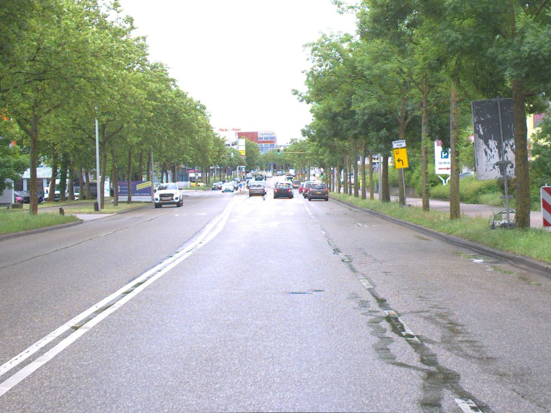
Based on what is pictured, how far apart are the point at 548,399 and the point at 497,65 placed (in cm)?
1756

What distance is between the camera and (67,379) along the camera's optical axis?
30.0 feet

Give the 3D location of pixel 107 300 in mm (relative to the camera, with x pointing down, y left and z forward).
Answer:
(1195, 2148, 15123)

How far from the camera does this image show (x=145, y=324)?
496 inches

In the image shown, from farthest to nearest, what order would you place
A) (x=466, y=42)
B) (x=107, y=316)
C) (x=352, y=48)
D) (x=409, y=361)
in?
(x=352, y=48) > (x=466, y=42) > (x=107, y=316) > (x=409, y=361)

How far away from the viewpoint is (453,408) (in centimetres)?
813

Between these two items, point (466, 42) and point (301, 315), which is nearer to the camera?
point (301, 315)

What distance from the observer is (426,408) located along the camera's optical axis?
8.07 metres

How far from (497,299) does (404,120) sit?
46839 millimetres

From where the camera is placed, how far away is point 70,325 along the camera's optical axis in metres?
12.8

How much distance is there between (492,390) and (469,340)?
292cm

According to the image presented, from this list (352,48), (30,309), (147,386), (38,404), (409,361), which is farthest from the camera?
(352,48)

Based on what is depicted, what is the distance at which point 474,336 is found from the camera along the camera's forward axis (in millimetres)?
11811

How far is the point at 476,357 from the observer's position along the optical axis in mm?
10253

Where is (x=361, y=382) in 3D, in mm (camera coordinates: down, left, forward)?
(1354, -666, 9109)

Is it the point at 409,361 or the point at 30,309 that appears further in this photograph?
the point at 30,309

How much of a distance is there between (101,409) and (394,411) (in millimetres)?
1982

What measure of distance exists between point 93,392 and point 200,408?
995 millimetres

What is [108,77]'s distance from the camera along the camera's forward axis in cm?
4316

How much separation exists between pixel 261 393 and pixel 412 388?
1166 millimetres

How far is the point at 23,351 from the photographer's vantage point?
10729mm

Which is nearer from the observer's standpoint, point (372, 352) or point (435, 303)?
point (372, 352)

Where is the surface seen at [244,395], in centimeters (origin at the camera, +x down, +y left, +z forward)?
(136, 22, 854)
